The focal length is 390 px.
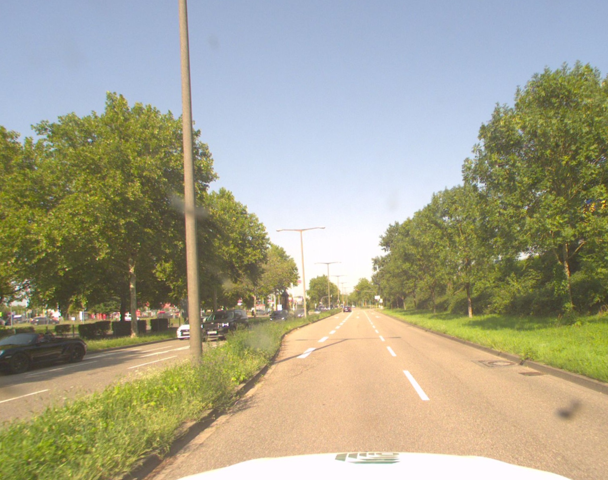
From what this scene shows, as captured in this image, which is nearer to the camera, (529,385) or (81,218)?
(529,385)

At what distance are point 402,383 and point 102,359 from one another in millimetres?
13353

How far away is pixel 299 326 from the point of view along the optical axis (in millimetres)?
31006

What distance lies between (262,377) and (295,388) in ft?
4.79

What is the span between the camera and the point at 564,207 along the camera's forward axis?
12.7 meters

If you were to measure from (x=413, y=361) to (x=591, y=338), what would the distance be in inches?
213

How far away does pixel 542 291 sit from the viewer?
2150 cm

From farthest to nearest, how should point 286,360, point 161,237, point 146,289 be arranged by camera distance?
point 146,289
point 161,237
point 286,360

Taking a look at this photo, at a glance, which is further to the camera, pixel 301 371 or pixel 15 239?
pixel 15 239

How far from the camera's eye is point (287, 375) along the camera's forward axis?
29.0ft

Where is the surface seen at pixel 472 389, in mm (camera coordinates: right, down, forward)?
(3058, 2650, 6434)

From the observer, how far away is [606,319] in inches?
574

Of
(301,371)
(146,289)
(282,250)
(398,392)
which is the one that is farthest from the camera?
(282,250)

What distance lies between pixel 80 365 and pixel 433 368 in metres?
12.3

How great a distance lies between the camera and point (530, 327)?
1532 centimetres

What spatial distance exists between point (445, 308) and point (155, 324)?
33.6 metres

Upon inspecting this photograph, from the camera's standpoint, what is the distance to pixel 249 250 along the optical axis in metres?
40.8

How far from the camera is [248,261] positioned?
42.7 metres

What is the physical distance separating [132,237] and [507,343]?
20.5m

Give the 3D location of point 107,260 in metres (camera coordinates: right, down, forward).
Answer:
(-12.08, 1.46, 26.88)

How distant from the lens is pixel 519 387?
20.9 feet

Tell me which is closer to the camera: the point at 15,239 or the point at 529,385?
the point at 529,385

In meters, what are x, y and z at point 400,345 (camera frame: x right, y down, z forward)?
(3.85, 4.11, 14.85)
